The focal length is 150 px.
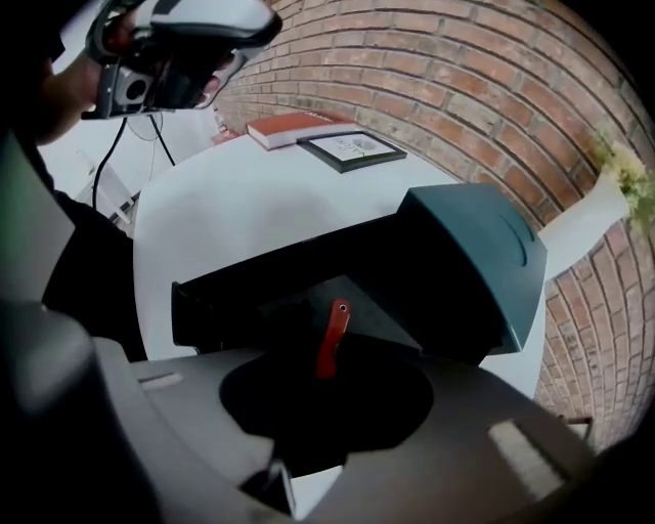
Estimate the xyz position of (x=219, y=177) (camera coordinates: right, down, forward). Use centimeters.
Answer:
(-19.9, -14.4, 22.1)

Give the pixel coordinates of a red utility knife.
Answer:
(331, 337)

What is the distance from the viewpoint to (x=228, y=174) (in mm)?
226

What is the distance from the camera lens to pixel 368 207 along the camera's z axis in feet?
0.668

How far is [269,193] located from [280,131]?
0.588 ft

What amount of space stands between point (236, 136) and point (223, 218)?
47.13 inches

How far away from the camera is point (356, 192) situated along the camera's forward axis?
21.8cm

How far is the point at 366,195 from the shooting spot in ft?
0.709

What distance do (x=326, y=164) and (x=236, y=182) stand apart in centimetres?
15.8

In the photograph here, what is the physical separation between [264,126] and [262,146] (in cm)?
6.2

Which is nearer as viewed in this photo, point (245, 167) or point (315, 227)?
point (315, 227)

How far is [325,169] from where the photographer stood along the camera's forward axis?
0.245 m

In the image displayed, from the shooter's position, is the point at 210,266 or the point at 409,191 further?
the point at 210,266

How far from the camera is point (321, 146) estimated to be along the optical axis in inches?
10.87

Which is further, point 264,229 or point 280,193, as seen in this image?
point 280,193

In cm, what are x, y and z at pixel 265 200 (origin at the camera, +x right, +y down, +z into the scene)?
(-9.1, -8.1, 19.6)

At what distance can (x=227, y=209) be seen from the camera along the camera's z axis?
0.184 metres

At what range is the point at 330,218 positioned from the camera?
187 millimetres
